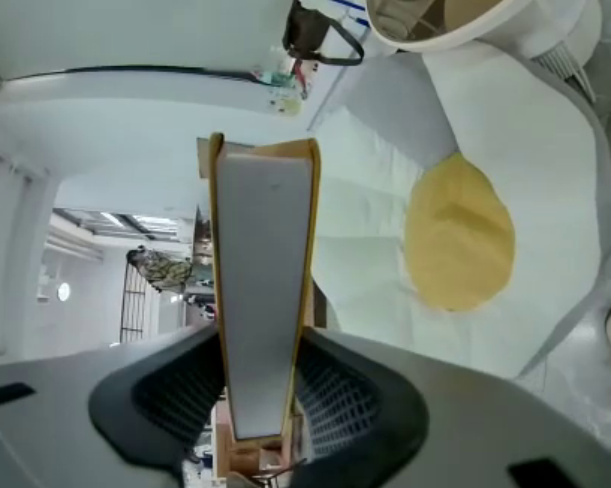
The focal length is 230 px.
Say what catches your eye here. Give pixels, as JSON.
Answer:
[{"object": "book", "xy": [265, 261]}]

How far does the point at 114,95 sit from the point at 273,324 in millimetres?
1620

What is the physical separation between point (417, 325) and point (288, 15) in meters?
1.414

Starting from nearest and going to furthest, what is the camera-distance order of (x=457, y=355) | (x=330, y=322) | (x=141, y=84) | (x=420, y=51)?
(x=420, y=51) < (x=457, y=355) < (x=141, y=84) < (x=330, y=322)

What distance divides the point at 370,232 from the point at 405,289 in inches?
8.97

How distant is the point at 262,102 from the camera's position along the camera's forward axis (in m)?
1.233

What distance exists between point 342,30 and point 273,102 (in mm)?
614

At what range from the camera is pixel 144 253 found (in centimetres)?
229.0

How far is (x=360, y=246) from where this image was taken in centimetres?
82.2

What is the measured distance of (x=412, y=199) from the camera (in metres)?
0.736

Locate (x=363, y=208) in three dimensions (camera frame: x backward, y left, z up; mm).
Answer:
(-807, -208, 124)

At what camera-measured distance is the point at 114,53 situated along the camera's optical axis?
767 millimetres

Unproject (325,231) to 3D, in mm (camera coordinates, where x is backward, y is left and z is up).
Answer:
(-876, -78, 48)

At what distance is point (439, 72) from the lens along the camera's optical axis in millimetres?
448

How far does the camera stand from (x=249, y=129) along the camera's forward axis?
1.380 m

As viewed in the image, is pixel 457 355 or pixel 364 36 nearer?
pixel 457 355

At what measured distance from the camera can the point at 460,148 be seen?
554mm

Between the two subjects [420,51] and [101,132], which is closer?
[420,51]
